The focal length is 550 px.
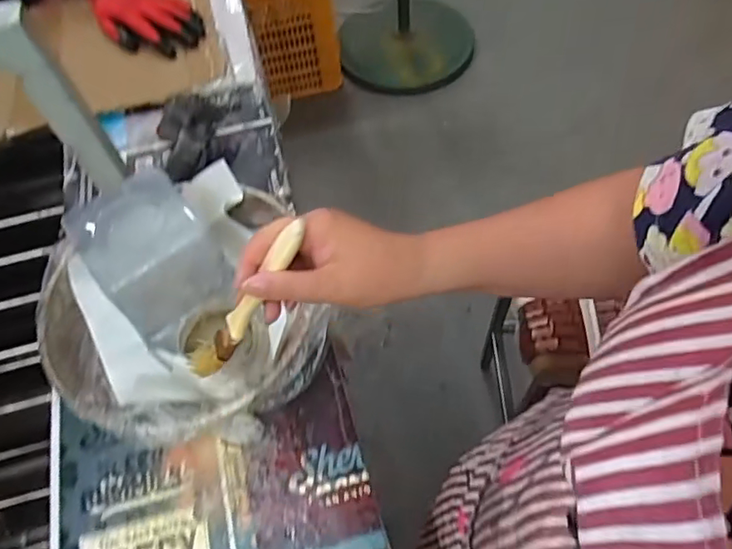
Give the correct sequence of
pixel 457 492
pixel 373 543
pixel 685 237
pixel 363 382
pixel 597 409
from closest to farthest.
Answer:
1. pixel 597 409
2. pixel 685 237
3. pixel 373 543
4. pixel 457 492
5. pixel 363 382

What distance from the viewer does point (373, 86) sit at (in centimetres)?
196.9

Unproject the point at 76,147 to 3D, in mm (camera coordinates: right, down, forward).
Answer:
(-273, -120, 521)

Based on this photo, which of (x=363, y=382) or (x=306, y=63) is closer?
(x=363, y=382)

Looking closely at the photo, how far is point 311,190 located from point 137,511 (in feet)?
4.89

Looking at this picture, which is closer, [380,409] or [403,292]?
[403,292]

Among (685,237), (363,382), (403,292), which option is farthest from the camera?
(363,382)

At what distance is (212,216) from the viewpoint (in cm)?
60.6

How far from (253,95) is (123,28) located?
229 millimetres

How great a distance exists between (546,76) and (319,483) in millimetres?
1949

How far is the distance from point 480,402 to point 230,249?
0.99 metres

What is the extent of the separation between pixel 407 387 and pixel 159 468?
0.93 metres

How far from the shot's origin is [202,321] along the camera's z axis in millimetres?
516

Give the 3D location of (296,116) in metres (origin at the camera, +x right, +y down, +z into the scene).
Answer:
(-0.235, -0.534, 1.872)

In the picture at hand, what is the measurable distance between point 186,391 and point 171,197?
178 millimetres

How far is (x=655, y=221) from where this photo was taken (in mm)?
327

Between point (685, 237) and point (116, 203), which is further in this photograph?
point (116, 203)

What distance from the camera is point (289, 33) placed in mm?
1745

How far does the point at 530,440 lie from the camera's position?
38.5 cm

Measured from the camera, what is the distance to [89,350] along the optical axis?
0.56 m

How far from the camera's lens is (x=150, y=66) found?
79.2 cm

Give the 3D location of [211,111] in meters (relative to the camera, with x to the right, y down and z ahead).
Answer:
(-0.192, -0.202, 0.687)

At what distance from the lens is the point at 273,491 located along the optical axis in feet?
1.59
